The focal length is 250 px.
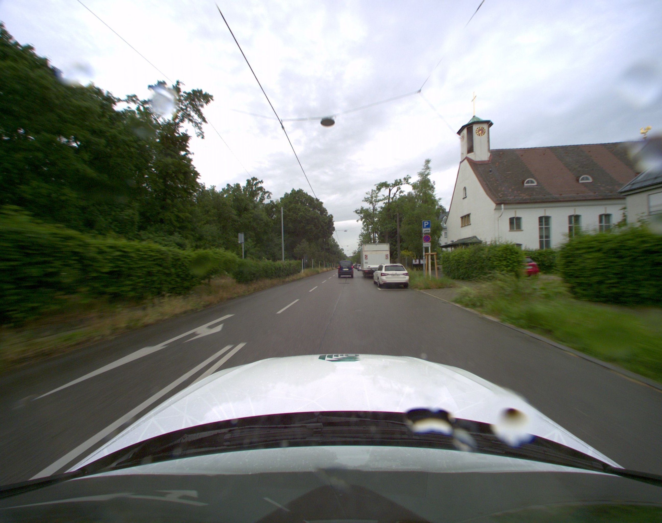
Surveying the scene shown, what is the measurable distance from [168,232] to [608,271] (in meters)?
23.4

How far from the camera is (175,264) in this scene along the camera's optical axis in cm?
837

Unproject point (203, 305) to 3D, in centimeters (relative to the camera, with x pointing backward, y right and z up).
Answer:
(-950, -506, -170)

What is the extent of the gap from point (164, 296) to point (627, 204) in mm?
26939

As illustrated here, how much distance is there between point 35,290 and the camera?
4.76m

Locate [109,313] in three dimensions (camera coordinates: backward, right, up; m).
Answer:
(-6.22, -5.68, -1.33)

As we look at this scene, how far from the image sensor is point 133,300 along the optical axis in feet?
24.0

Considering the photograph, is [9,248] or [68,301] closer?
[9,248]

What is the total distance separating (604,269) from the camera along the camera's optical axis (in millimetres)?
7523

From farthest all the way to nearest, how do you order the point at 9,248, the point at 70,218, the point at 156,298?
the point at 70,218
the point at 156,298
the point at 9,248

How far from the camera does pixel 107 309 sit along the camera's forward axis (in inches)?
250

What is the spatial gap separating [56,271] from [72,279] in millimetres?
573

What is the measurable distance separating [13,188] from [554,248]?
855 inches

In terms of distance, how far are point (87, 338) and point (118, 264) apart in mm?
1883

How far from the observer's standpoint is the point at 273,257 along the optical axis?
41.5 metres

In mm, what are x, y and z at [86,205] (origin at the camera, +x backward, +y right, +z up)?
(-13858, -13928, 3005)

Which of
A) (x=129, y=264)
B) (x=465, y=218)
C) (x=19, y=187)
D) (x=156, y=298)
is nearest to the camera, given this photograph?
(x=129, y=264)

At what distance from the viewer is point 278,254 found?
4238cm

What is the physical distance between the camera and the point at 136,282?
7.01 m

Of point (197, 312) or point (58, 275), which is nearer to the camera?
point (58, 275)

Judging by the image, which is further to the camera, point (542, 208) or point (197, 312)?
point (542, 208)

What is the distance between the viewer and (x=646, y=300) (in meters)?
6.61

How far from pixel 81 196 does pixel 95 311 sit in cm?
952
